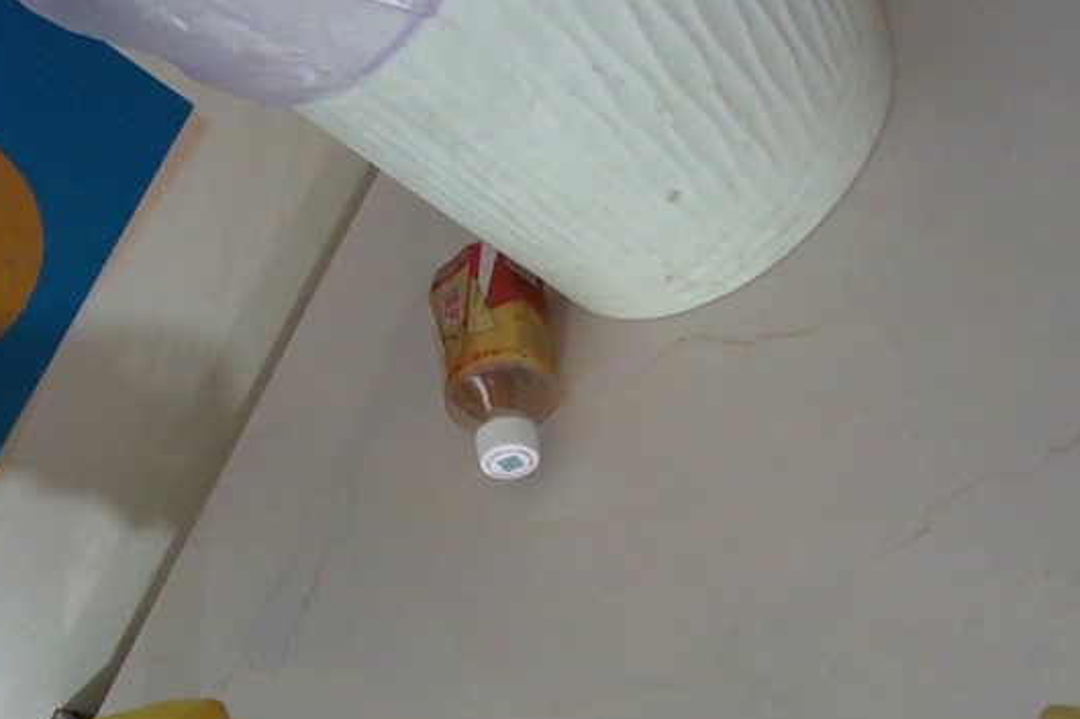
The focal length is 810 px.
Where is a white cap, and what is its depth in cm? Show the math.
Position in the image: (505, 440)
Opposite edges: (507, 417), (507, 478)
Apparent span = 478 - 417 = 61 px
Actual span ≈ 3.1 cm
Depth = focal length * actual span / apparent span = 810 * 3.1 / 61 = 41.2 cm
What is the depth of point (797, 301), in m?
0.366
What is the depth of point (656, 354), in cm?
40.6
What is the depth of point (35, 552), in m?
0.623
